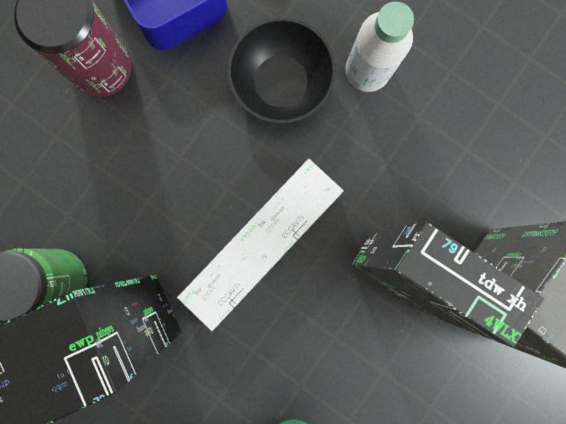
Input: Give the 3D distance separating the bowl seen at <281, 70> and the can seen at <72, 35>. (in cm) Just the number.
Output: 21.0
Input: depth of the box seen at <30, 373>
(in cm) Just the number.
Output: 28.0
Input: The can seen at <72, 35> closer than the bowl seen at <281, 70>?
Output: yes
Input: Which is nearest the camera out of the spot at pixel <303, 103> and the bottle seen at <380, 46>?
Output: bottle seen at <380, 46>
